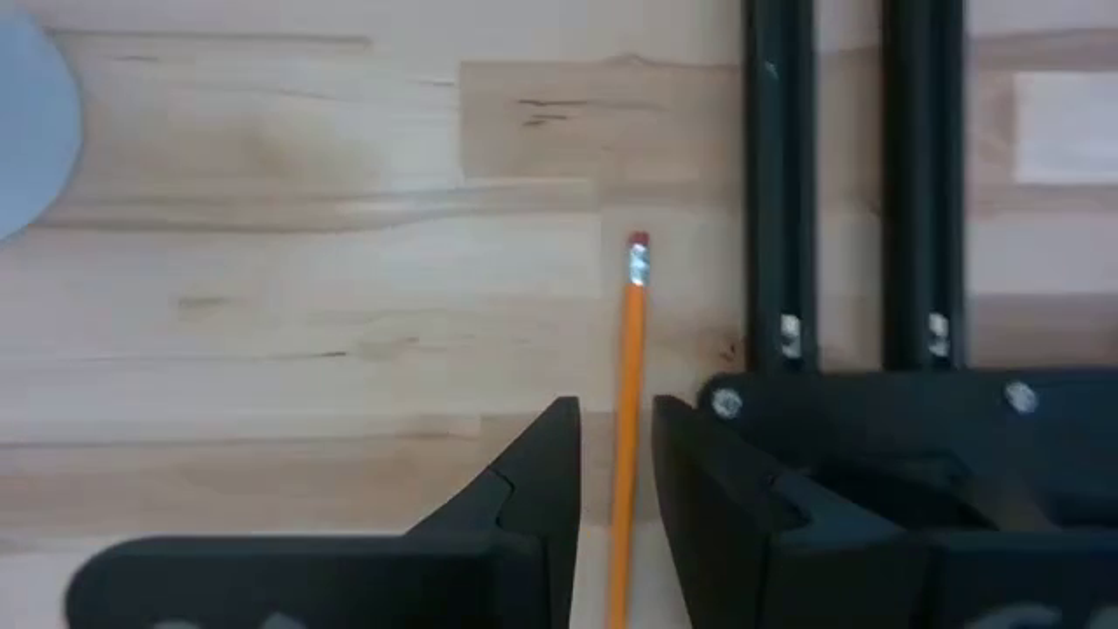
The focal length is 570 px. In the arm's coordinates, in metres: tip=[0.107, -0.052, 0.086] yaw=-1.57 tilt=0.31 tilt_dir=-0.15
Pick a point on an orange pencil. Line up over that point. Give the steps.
Orange pencil: pixel (638, 243)
Going straight down, the gripper lands at: (577, 349)
Offset right in the image: about 0.023 m
Offset up in the image: about 0.041 m
Image right, in the arm's axes = (cos(yaw), sin(yaw)) = (cos(-1.57), sin(-1.57)) = (0.001, -1.000)
Image up, in the arm's axes = (-sin(yaw), cos(yaw)) = (1.000, 0.001)
Move = offset right * image right + offset up * image up = 0.023 * (0.001, -1.000) + 0.041 * (1.000, 0.001) = (0.041, -0.023) m
Target = tip + move = (0.107, -0.052) + (0.041, -0.023) = (0.148, -0.075) m
Distance to move = sqrt(0.041^2 + (-0.023)^2) = 0.047 m
Lined up to begin with (within 0.02 m)? 0.047 >= 0.02, so no
